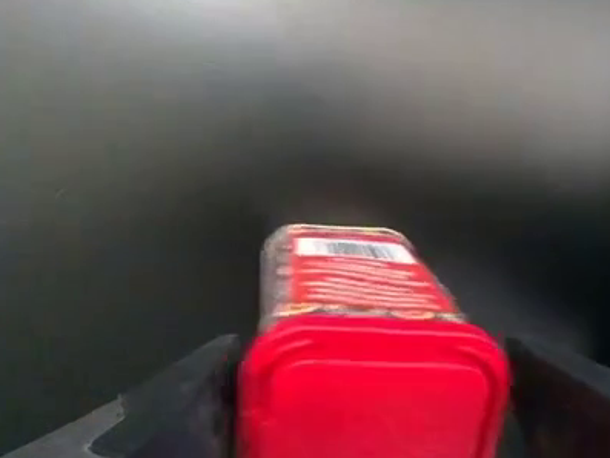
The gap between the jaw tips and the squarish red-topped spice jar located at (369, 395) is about 0.024 m.
